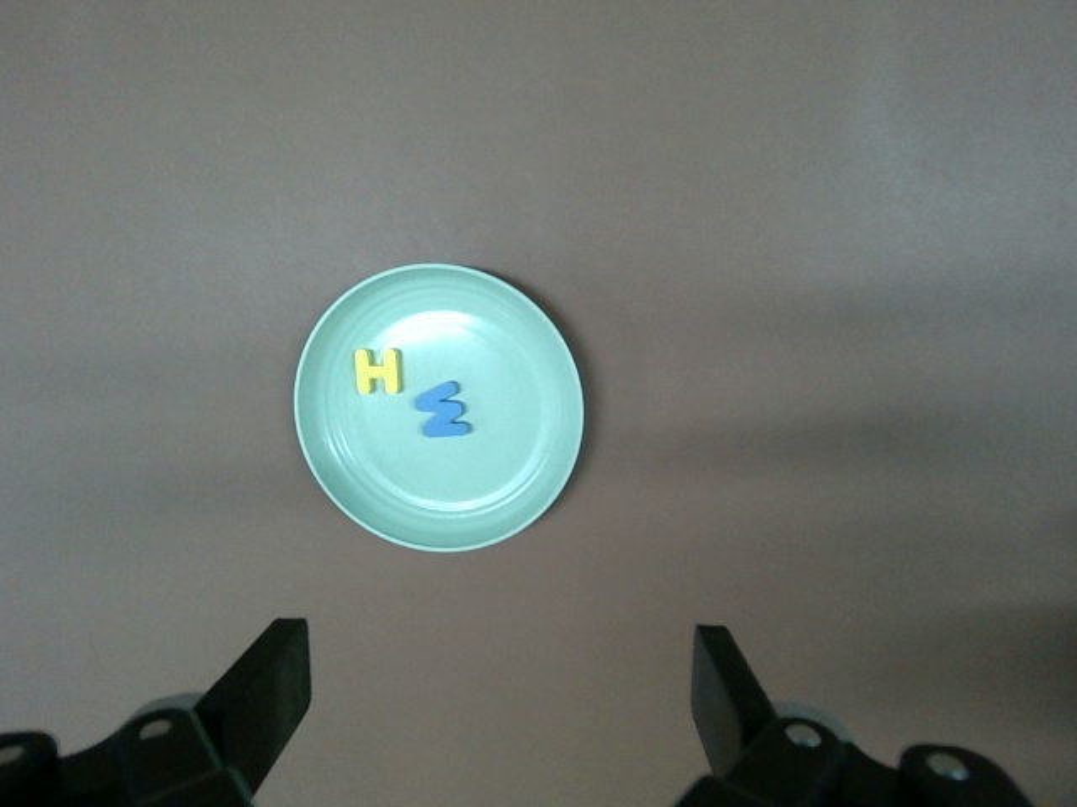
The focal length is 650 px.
> How wide must the gripper open to fit around the mint green plate?
19.9 cm
> How far is the mint green plate at (450, 474) away from the yellow letter at (367, 370)?
9.4 cm
